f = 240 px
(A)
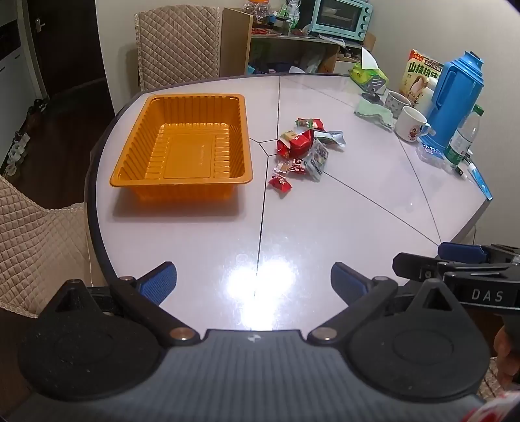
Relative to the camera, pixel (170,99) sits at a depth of 48 centimeters.
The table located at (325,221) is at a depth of 40 centimeters.
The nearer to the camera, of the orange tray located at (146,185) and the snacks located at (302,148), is the orange tray.
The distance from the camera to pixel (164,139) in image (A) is 48 centimeters.
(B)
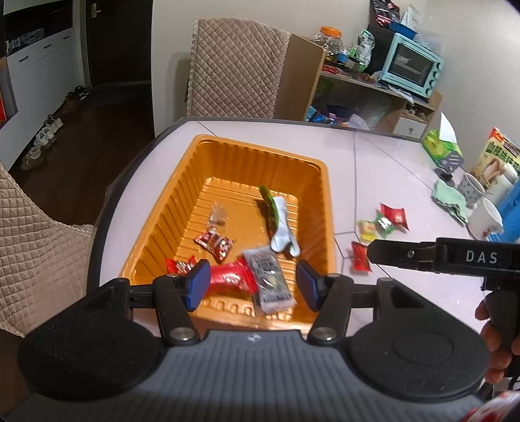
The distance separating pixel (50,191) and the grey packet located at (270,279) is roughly 166 centimeters.
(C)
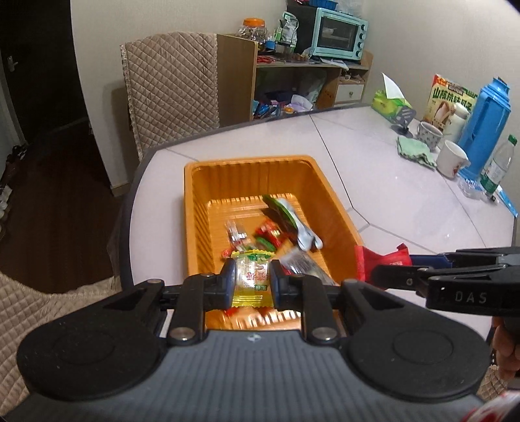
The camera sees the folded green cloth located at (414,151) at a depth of 57 centimeters.
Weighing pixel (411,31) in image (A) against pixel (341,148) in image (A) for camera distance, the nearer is pixel (341,148) in image (A).
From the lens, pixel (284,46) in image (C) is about 102 centimeters away.
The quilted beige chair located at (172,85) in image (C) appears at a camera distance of 96 centimeters.
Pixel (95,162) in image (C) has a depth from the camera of 162 centimeters.
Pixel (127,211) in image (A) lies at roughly 37 centimeters from the camera.
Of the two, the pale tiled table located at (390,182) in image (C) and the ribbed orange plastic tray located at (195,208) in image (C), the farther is the pale tiled table.
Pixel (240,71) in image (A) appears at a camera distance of 117 centimeters.
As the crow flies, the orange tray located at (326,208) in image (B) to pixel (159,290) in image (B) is 26 centimeters.
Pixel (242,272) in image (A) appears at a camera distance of 33 centimeters.
